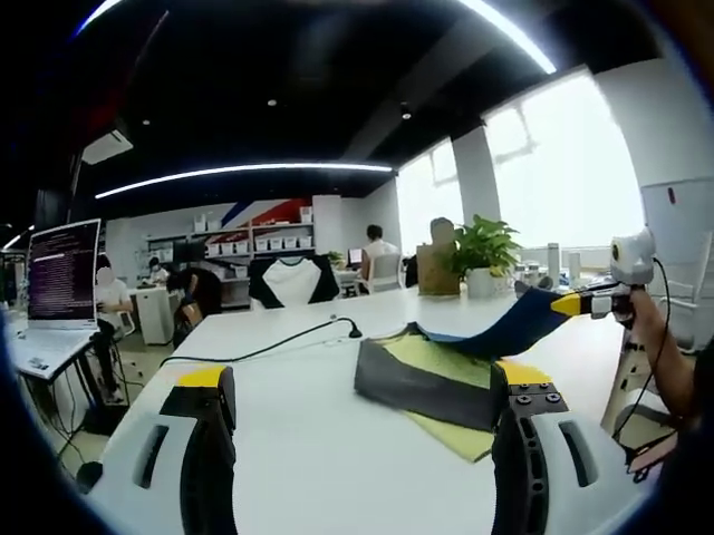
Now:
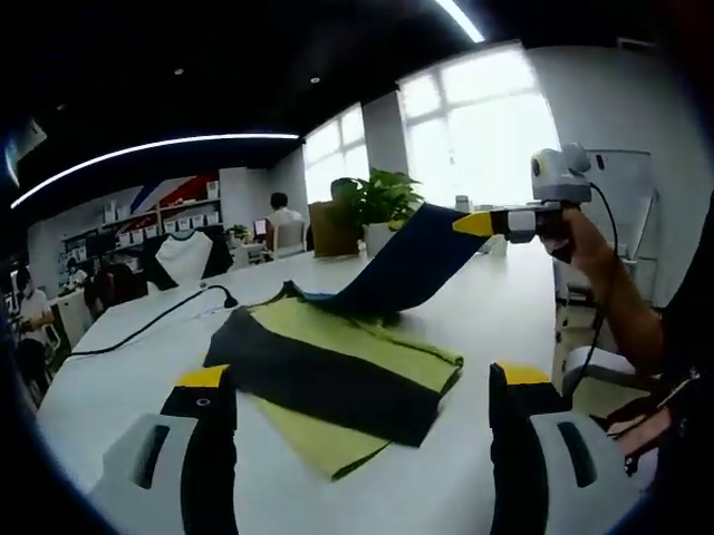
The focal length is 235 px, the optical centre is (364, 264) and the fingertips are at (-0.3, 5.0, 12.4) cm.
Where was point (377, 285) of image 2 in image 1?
[495, 338]
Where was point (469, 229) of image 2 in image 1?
[562, 309]
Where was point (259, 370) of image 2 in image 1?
[408, 394]
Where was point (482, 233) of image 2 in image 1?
[572, 313]
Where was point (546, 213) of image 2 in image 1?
[619, 297]
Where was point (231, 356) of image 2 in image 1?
[383, 383]
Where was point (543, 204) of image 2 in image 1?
[618, 286]
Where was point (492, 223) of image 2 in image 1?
[580, 305]
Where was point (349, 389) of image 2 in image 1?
[482, 408]
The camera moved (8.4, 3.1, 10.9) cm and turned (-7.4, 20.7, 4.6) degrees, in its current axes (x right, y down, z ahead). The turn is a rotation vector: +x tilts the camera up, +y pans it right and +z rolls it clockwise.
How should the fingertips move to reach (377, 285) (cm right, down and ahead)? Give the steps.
Match in image 1: (495, 338)
Lens distortion: too large to triangulate
Estimated depth ≈ 32.2 cm
Right of the camera = (x − centre x) × depth / focal length = (377 − 364) × 32.2 / 235 = 1.8 cm
Down from the camera = (y − centre y) × depth / focal length = (285 − 264) × 32.2 / 235 = 2.9 cm
From the fingertips = (right, down, depth) − fingertips = (1.8, 2.9, 32.2) − (-0.3, 5.0, 12.4) = (2.1, -2.1, 19.8) cm
Between the fingers? no
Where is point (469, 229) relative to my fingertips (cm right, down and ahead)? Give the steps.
Match in image 1: (562, 309)
Lens distortion: too large to triangulate
Estimated depth ≈ 24.4 cm
Right of the camera ≈ 11.7 cm
Down from the camera ≈ -3.9 cm
From the fingertips = (right, down, depth) − fingertips = (11.7, -3.9, 24.4) − (-0.3, 5.0, 12.4) = (12.0, -8.9, 12.0) cm
Between the fingers? no
